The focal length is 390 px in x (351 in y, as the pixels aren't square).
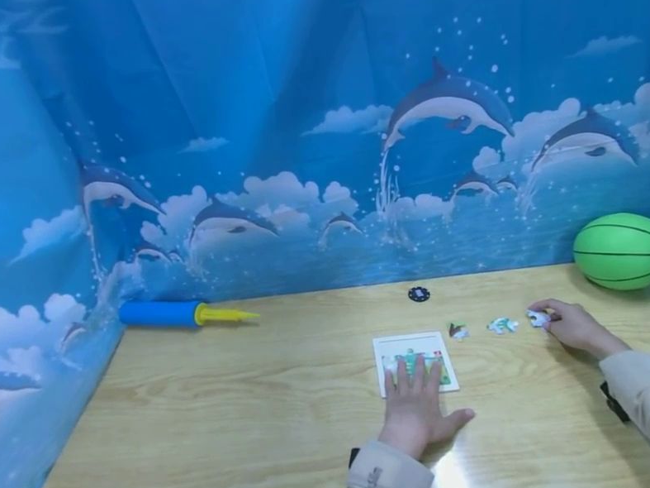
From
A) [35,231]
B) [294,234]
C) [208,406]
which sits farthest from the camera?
[294,234]

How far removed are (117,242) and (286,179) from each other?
33.1cm

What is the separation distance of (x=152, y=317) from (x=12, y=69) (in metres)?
0.461

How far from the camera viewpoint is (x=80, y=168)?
0.617 metres

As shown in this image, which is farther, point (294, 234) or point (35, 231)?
point (294, 234)

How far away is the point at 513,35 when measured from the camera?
0.519 metres

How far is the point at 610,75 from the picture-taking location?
547 millimetres

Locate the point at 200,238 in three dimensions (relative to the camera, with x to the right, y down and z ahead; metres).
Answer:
(-0.216, -0.011, 0.683)

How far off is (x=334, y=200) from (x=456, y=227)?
22.0cm

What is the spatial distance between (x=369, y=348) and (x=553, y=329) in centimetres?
26.9

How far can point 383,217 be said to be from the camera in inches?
26.46

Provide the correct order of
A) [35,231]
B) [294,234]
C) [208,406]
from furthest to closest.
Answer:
[294,234]
[208,406]
[35,231]

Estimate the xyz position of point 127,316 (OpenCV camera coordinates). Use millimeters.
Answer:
(-367, 149, 732)

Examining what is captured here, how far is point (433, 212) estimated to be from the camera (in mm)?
656

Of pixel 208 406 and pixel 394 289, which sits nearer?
pixel 208 406

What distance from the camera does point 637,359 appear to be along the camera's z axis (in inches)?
17.04

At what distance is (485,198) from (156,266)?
60.5 cm

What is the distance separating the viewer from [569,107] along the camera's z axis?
0.573 meters

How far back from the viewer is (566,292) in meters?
0.660

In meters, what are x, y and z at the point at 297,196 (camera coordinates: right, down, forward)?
(-0.046, -0.086, 0.642)

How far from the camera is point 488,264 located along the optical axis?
0.724 meters

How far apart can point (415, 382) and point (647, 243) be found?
412 mm
